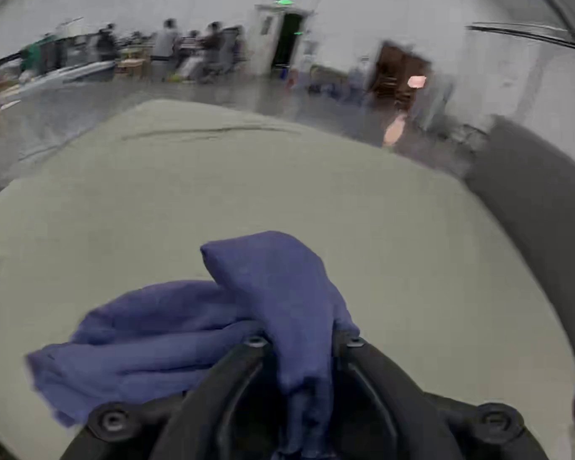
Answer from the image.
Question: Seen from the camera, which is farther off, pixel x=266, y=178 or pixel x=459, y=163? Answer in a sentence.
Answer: Pixel x=459, y=163 sits farther back.

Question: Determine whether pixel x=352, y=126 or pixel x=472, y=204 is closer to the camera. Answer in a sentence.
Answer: That would be pixel x=472, y=204.

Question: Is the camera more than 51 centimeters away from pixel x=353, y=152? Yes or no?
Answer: yes

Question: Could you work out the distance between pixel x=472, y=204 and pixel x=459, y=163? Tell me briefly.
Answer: About 436.3 centimeters, straight-line.

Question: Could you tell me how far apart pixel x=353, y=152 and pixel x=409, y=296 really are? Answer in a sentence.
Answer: The distance is about 76.8 centimeters.

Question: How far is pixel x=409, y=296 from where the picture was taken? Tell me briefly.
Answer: Somewhere near 45.2 centimeters.

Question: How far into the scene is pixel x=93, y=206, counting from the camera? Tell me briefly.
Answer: 43.7 centimeters from the camera.

